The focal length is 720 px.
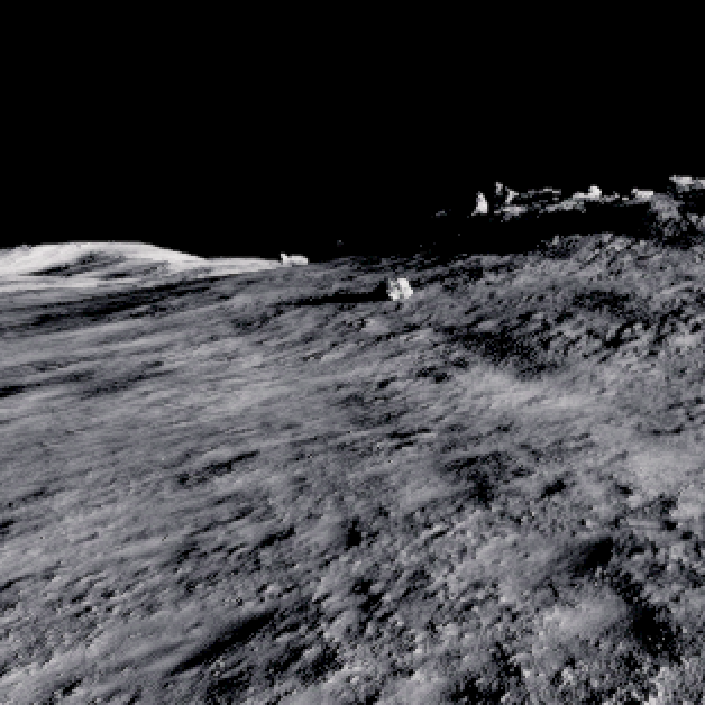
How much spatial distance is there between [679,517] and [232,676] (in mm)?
6031

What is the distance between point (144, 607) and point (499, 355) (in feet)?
52.9

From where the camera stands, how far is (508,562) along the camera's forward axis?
26.5ft

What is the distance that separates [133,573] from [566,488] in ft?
19.8

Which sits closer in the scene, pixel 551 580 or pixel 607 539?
pixel 551 580

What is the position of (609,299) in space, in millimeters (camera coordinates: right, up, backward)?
(10764, 2161, -28716)

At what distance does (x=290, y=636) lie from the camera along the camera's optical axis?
7053 mm

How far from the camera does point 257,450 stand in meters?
13.9

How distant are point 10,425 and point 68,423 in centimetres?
136

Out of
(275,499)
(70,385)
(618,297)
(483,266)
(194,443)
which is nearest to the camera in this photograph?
(275,499)

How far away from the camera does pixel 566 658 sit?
19.9ft

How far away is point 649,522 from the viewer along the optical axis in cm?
892

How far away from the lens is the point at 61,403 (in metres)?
20.2

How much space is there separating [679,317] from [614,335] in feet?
10.1

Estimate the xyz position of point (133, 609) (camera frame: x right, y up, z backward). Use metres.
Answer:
(-2.29, -2.80, -8.07)

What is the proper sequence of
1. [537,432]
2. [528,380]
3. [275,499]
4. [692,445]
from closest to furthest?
[275,499]
[692,445]
[537,432]
[528,380]

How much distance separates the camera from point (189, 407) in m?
18.4

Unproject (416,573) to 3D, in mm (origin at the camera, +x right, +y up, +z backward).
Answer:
(762, -2540, -8040)

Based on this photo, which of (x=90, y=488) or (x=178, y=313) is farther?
(x=178, y=313)

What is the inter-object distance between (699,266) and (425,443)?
26717 mm

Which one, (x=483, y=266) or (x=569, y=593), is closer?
(x=569, y=593)

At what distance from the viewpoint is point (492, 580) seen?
25.2ft

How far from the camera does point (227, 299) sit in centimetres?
4570
